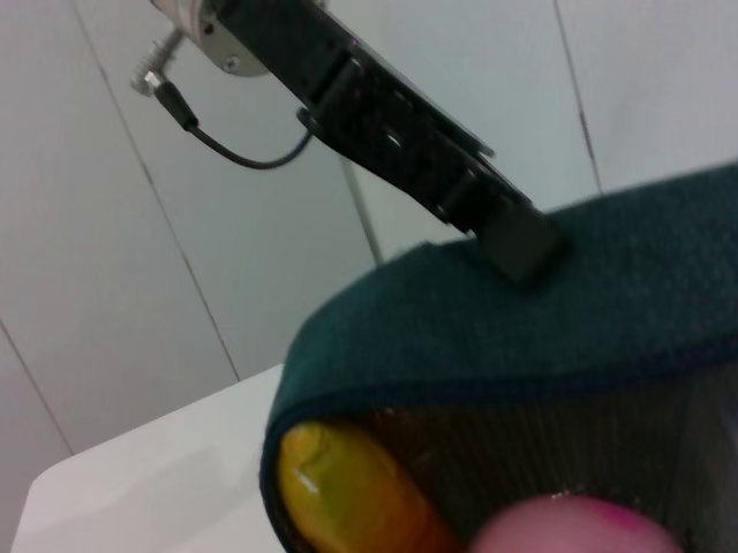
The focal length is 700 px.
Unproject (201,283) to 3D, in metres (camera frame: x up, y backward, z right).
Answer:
(-0.012, -1.416, -0.356)

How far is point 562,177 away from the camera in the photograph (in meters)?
0.649

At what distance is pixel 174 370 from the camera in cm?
145.4

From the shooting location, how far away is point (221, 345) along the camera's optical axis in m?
1.462

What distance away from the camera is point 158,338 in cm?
142.6

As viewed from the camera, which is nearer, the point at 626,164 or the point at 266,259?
the point at 626,164

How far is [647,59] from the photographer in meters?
0.487

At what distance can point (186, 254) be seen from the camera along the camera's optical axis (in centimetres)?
139.0

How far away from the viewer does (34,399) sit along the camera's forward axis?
140.2cm

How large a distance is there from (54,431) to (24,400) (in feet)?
0.291

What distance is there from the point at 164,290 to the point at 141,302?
0.050 m

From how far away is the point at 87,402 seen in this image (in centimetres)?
143.0

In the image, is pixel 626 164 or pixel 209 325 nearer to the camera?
pixel 626 164

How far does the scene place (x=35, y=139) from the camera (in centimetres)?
127.0

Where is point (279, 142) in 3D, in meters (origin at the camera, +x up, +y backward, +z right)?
(0.267, -1.370, -0.191)

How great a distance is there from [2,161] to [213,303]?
458mm

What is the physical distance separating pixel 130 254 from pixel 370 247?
1.570 ft

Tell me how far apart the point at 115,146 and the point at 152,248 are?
202 millimetres

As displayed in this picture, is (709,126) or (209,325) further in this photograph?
(209,325)

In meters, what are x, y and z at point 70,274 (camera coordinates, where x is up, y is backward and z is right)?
(0.007, -1.350, -0.587)

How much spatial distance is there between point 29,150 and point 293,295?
0.560 meters
